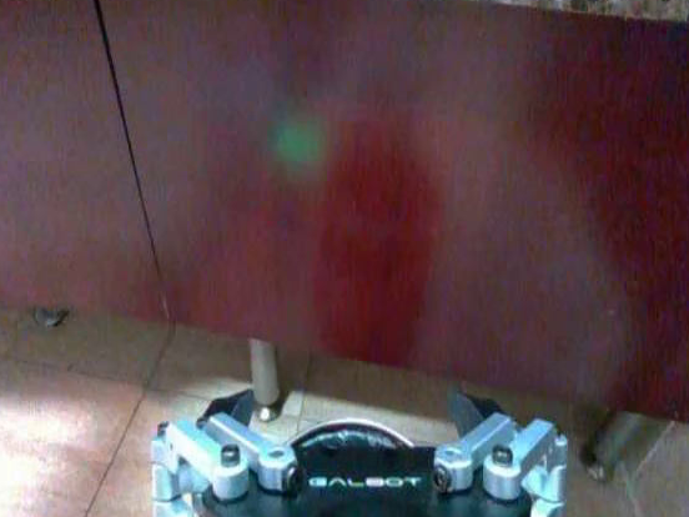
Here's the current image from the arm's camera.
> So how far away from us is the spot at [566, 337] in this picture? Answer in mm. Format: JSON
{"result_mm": 518}
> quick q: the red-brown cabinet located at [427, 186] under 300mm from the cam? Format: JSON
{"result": false}
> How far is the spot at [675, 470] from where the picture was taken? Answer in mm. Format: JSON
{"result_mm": 609}
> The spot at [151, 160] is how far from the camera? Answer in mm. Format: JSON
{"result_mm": 474}
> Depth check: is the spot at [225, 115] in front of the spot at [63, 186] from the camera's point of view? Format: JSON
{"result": true}
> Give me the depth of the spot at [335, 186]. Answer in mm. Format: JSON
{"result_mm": 459}
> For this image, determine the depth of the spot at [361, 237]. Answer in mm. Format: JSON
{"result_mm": 486}
